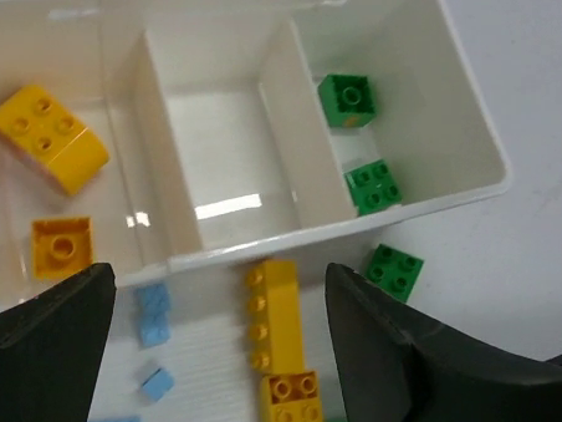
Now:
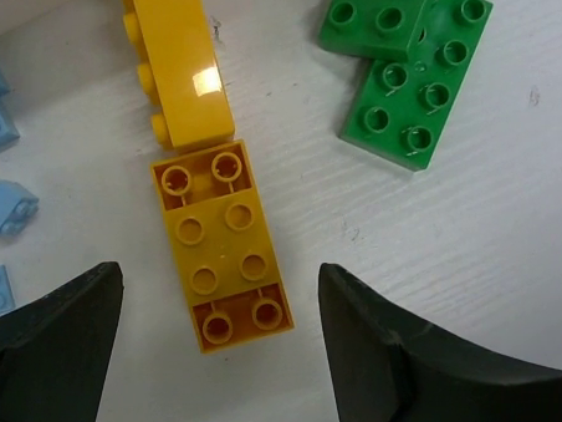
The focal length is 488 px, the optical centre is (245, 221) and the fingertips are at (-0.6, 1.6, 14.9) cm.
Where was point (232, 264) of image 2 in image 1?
out of view
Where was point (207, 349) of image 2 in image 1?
out of view
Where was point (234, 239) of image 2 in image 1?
out of view
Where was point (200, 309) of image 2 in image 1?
out of view
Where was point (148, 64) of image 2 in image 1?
[267, 325]
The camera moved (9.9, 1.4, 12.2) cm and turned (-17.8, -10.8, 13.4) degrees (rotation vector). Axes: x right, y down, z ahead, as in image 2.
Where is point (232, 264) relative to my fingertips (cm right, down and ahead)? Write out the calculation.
Same point in image 1: out of view, so can't triangulate
Depth by eye ≈ 15.5 cm
Right of the camera = (x - centre x) × depth / focal length = (232 - 245) × 15.5 / 488 = -0.4 cm
Down from the camera = (y - centre y) × depth / focal length = (264 - 221) × 15.5 / 488 = 1.4 cm
Offset = (right, down, depth) - fingertips = (-0.4, 1.4, 15.5) - (-0.6, 1.6, 14.9) = (0.2, -0.2, 0.6) cm
Would closing now pinch that exact spot? maybe
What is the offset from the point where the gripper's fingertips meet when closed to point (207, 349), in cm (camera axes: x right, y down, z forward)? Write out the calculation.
Same point in image 1: out of view, so can't triangulate
Depth by eye ≈ 15.6 cm
Right of the camera = (x - centre x) × depth / focal length = (207 - 245) × 15.6 / 488 = -1.2 cm
Down from the camera = (y - centre y) × depth / focal length = (349 - 221) × 15.6 / 488 = 4.1 cm
Offset = (right, down, depth) - fingertips = (-1.2, 4.1, 15.6) - (-0.6, 1.6, 14.9) = (-0.6, 2.5, 0.7) cm
Would closing now pinch that exact spot? no
